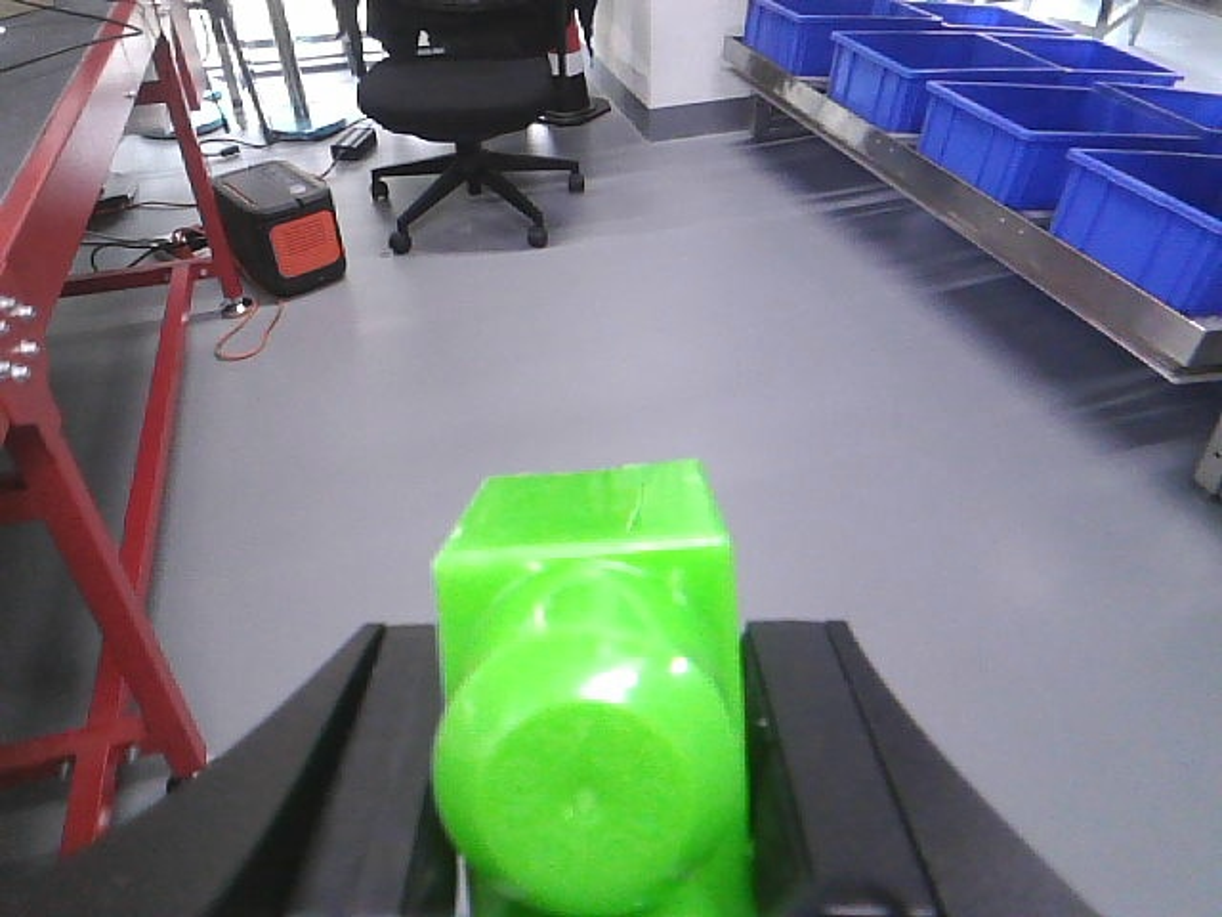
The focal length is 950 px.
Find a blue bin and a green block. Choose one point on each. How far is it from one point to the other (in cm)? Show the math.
Blue bin: pixel (1142, 211), depth: about 156.5 cm
Green block: pixel (592, 749), depth: about 8.1 cm
Gap in the image plane: about 98.0 cm
Depth gap = 156.5 - 8.1 = 148.4 cm
Straight-line distance = sqrt(gap in the image plane^2 + depth gap^2) = sqrt(98.0^2 + 148.4^2) = 177.8 cm
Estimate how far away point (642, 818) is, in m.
0.083
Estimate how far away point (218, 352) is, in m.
2.188
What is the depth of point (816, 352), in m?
2.115
